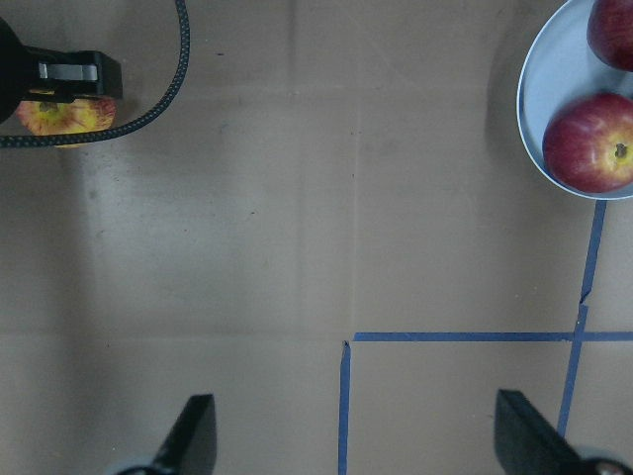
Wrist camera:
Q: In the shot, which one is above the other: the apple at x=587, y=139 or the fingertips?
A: the apple at x=587, y=139
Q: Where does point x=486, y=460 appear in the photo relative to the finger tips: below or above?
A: below
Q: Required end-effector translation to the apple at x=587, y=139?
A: 192 millimetres right, 116 millimetres up, 197 millimetres forward
